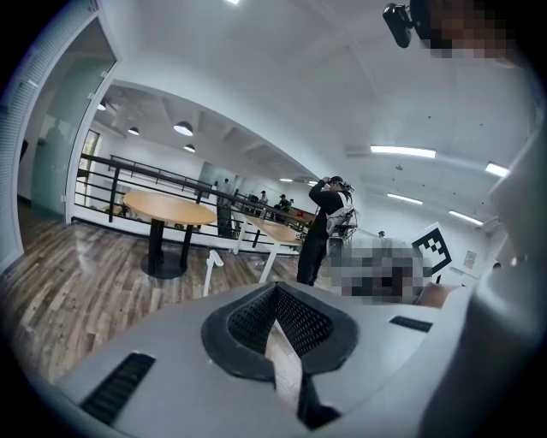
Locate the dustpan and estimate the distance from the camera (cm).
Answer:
[210,269], 54.8 cm

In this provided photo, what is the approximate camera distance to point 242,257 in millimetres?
2320

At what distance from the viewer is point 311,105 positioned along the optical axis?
2.154 m

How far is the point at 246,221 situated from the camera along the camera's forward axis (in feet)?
7.273

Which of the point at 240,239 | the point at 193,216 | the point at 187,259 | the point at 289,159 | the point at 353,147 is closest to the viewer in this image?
the point at 193,216

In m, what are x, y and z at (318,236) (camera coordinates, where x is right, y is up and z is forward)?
(0.588, -0.233, 1.647)

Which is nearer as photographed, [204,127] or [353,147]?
[353,147]

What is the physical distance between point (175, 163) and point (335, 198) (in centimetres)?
784.5

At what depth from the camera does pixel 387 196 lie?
15.635 feet

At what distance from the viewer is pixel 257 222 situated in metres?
2.014

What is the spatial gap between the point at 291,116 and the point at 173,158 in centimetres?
670.1

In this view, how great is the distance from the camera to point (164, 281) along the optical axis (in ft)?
3.375

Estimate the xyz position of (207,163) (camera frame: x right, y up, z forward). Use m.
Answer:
(-3.958, 3.317, 6.934)

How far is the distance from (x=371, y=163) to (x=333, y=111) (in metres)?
2.213

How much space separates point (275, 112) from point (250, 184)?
6.183 meters

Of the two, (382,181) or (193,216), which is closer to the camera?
(193,216)

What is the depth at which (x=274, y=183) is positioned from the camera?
810.9 centimetres

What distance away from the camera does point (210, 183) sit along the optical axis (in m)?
7.342
